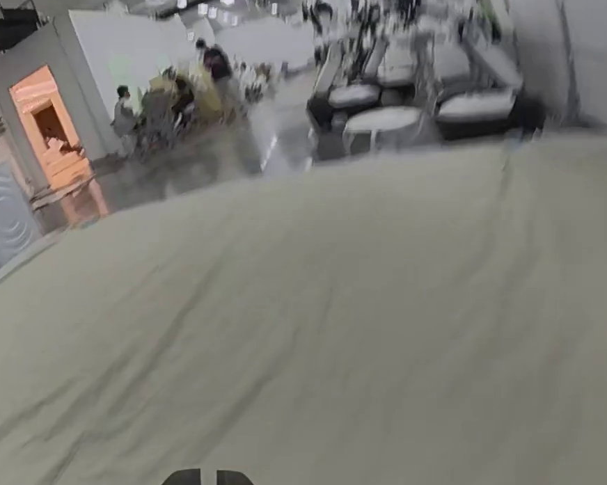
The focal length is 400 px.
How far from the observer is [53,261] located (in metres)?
0.911

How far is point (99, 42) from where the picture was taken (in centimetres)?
634.2

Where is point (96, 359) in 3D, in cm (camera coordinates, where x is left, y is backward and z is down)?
(26.7, -44.9, 14.9)

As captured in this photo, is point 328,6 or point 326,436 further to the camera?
point 328,6

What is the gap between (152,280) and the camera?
63.8 cm

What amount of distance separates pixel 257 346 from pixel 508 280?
0.308 meters

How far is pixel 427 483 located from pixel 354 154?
1508mm

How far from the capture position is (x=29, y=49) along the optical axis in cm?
587.6

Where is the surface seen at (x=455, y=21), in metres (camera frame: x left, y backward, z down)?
(-0.968, -2.107, -1.327)

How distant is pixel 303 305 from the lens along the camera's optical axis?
479mm

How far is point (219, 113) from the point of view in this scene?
7366mm

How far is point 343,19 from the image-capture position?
11.604 ft

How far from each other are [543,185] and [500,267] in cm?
32.4

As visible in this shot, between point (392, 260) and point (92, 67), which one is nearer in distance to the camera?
point (392, 260)

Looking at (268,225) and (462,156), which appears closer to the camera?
(268,225)

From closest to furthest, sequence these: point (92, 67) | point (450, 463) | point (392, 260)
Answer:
point (450, 463) < point (392, 260) < point (92, 67)

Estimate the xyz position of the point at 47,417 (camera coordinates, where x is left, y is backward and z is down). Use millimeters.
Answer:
(288, -355, 197)

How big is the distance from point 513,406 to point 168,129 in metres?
6.972

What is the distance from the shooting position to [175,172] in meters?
4.404

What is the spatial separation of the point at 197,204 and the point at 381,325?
2.350 ft

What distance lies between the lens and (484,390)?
31.2 cm

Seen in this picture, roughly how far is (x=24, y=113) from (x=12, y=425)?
8356 mm

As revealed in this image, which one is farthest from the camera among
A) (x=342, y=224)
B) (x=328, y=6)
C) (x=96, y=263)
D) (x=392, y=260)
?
(x=328, y=6)
